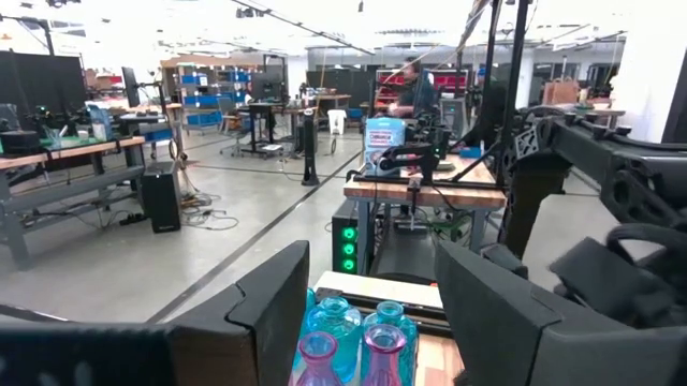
What distance separates the spot at pixel (x=486, y=162) from the camera in feet? 7.1 ft
Depth to the spot at pixel (x=146, y=260), please. [feet] 9.0 ft
How far back from the lens is the spot at pixel (x=559, y=236) in feet? 10.8 ft
Tell me the distance from the viewpoint to the spot at pixel (x=56, y=63). [feet] 10.6 ft
which is nearer, the spot at pixel (x=393, y=127) or the spot at pixel (x=388, y=287) The spot at pixel (x=388, y=287)
Estimate the camera's range to the spot at pixel (x=447, y=258). [feet] 0.3 ft
